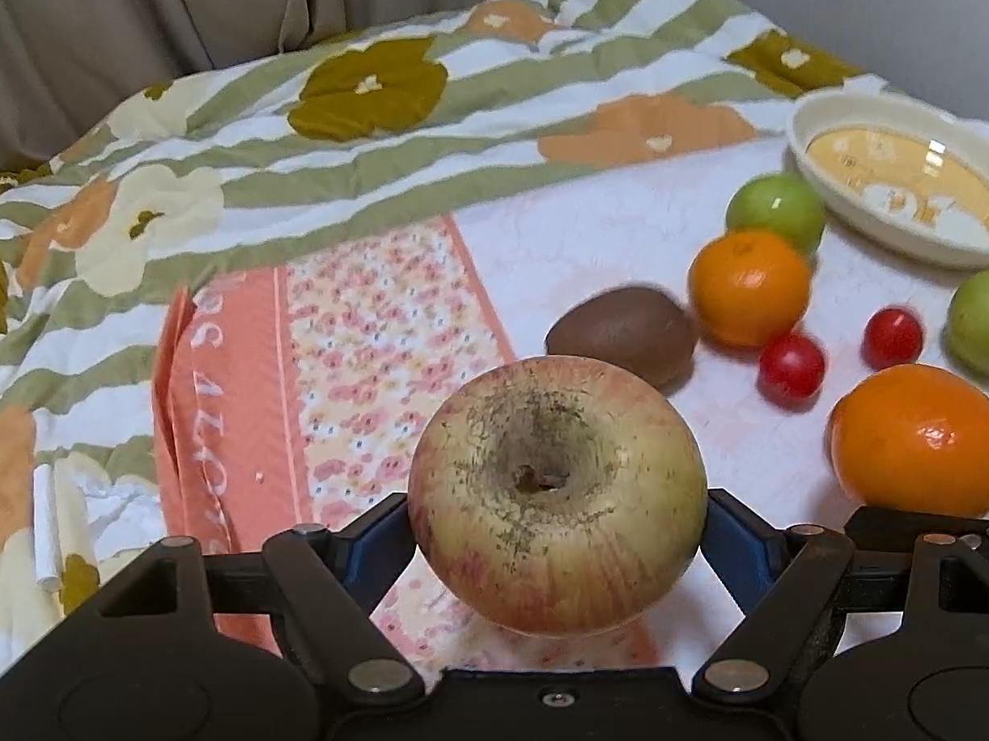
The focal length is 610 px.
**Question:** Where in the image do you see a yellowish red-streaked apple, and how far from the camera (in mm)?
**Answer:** 557,494, 123 mm

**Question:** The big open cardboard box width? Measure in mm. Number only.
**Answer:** Not in view.

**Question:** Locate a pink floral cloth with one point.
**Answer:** 375,336

